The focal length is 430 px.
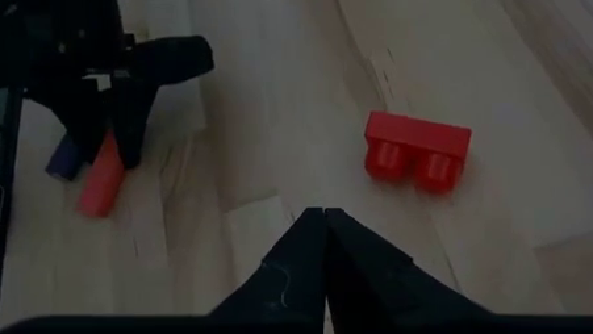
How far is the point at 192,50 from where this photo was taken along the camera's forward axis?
0.303 metres

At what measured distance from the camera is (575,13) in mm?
313

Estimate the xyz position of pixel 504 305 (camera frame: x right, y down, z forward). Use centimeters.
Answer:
(11.8, 7.8, 24.8)

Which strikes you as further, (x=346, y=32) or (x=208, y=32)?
(x=208, y=32)

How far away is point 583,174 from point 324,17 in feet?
0.753

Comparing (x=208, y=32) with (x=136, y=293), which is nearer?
(x=136, y=293)

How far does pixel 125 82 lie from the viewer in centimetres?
31.5

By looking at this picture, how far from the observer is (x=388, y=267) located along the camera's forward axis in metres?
0.074

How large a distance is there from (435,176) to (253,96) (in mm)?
166

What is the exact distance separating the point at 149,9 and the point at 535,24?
1.182 feet

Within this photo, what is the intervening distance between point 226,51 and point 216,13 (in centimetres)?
5.3

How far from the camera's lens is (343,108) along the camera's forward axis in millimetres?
330

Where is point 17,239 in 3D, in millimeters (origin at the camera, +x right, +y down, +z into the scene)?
(-237, 62, 358)

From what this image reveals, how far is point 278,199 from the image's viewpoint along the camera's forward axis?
311 millimetres

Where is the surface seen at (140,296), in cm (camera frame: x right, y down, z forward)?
(-11.2, 9.3, 30.7)

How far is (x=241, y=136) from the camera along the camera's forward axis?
34.3cm

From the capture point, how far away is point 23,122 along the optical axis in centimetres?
41.8

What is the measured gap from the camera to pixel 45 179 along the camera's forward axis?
1.242 ft

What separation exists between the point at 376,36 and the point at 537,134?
5.61 inches

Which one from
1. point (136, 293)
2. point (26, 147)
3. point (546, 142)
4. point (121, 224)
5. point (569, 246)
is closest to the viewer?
point (569, 246)

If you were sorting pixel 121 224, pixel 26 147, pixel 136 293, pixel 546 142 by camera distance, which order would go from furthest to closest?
pixel 26 147
pixel 121 224
pixel 136 293
pixel 546 142

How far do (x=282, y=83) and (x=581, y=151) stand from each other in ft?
0.710

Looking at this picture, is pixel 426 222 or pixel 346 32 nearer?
pixel 426 222
